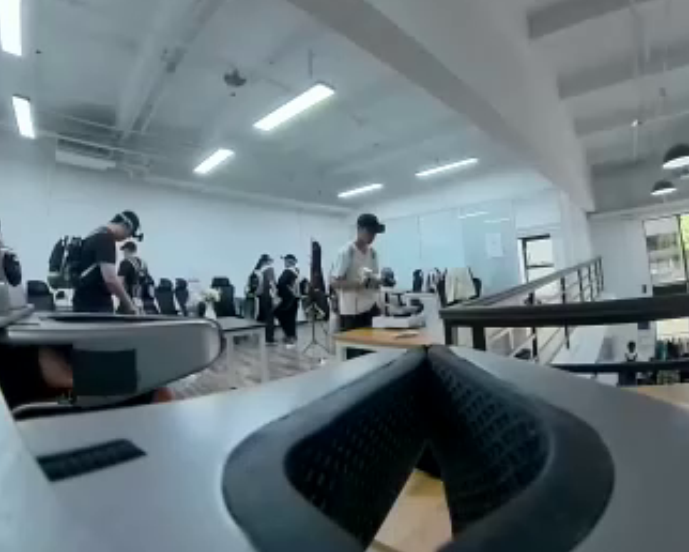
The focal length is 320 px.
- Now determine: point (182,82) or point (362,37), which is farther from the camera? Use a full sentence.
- Measured from the camera, the farther of point (182,82) and point (362,37) is point (182,82).
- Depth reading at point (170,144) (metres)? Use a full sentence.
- The distance between the lens and point (170,144) is 5.57 meters.
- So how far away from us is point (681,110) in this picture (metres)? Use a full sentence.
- The depth of point (681,110) is 2.92 meters.
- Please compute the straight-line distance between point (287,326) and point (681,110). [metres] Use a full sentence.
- Taking depth into account, point (287,326) and point (681,110) are 7.82 meters apart.
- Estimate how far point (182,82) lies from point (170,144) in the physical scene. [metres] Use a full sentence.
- The distance from point (170,144) to point (182,82) is 2.04 meters.
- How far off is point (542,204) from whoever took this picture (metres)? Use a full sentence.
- Measured from the camera, point (542,204) is 5.06 meters away.
